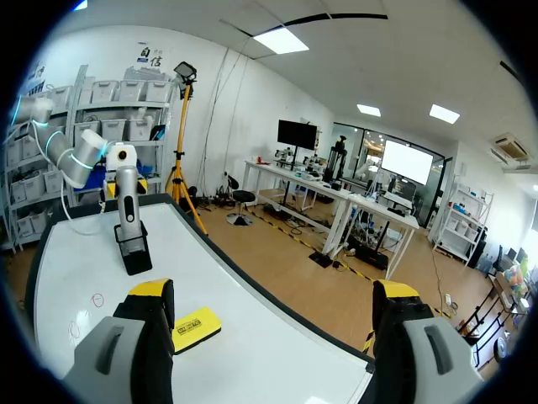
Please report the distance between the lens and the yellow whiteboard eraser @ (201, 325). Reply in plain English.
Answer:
From where the picture was taken, the yellow whiteboard eraser @ (201, 325) is about 22.8 centimeters away.
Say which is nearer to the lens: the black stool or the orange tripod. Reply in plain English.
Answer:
Looking at the black stool and the orange tripod, the camera sits closer to the orange tripod.
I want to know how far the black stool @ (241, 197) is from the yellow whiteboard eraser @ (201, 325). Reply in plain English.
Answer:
The vector from the black stool @ (241, 197) to the yellow whiteboard eraser @ (201, 325) has a length of 190.8 centimeters.
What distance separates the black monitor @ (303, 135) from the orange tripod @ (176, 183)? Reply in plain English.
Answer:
Measured point to point, the black monitor @ (303, 135) and the orange tripod @ (176, 183) are 177.2 centimeters apart.
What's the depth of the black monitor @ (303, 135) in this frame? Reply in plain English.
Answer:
From where the picture was taken, the black monitor @ (303, 135) is about 235.5 centimeters away.
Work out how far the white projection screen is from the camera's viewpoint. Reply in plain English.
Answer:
The camera's distance to the white projection screen comes out to 146.1 centimeters.
